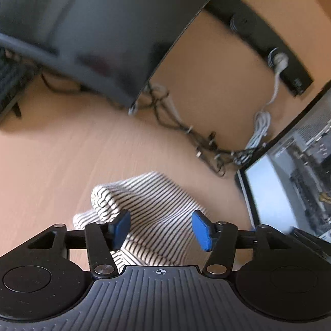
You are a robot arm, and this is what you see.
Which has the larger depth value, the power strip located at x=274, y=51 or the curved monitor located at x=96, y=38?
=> the power strip
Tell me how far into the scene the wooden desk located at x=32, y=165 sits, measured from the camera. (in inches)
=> roughly 8.4 inches
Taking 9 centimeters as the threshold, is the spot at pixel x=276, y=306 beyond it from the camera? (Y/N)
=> N
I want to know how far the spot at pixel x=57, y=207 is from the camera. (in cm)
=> roughly 20.1 centimeters
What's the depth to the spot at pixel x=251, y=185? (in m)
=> roughly 0.476 meters
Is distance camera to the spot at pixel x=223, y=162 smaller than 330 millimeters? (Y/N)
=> N
